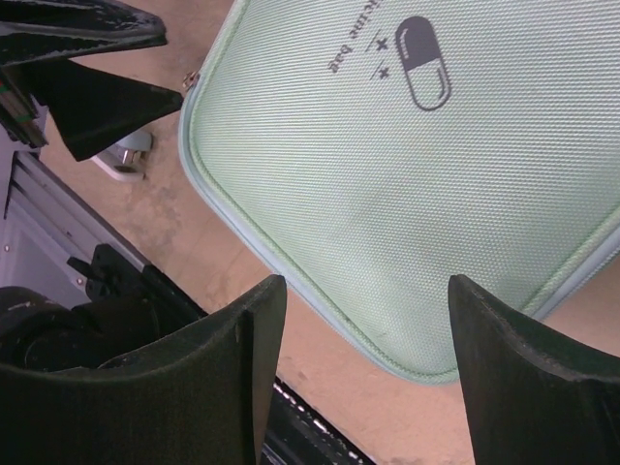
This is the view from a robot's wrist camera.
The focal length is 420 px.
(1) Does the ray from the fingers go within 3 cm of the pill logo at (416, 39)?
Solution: Nope.
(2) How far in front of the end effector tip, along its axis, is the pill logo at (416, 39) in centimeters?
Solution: Roughly 9.5 cm ahead of the tips.
